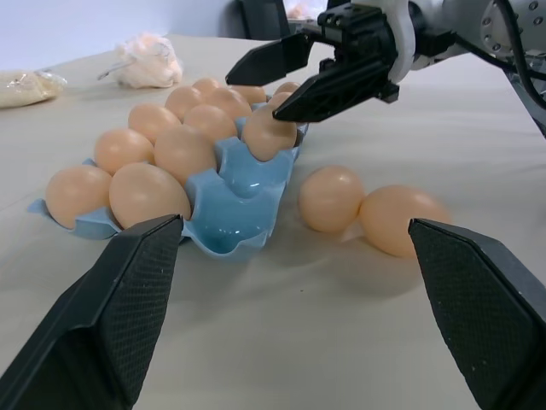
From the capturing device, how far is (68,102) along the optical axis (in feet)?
1.45

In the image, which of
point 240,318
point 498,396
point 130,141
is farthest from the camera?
point 130,141

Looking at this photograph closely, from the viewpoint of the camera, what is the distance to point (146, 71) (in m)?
0.46

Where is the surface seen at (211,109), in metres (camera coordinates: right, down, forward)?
(-0.046, -0.072, 0.252)

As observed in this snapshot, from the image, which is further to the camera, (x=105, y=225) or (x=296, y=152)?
(x=296, y=152)

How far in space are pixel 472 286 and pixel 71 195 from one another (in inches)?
7.51

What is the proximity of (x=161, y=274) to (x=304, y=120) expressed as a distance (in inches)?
6.46

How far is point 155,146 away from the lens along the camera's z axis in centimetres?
22.2

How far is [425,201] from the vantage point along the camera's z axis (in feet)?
0.59

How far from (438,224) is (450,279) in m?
0.02

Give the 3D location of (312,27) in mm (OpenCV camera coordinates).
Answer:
(30, -134, 250)

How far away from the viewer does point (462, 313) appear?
74 millimetres

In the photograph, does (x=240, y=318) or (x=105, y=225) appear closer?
(x=240, y=318)

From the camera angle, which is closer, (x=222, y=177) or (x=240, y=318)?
(x=240, y=318)

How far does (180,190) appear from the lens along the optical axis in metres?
0.19

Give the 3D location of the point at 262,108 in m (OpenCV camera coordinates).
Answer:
(-0.008, -0.074, 0.255)

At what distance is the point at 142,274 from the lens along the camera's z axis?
0.07 m

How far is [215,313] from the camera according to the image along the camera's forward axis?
0.518ft

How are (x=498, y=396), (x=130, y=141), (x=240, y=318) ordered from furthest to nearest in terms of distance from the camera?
(x=130, y=141) → (x=240, y=318) → (x=498, y=396)

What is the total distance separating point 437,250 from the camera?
87mm

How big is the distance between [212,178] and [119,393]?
14.6 cm

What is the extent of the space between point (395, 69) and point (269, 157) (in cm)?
10.1
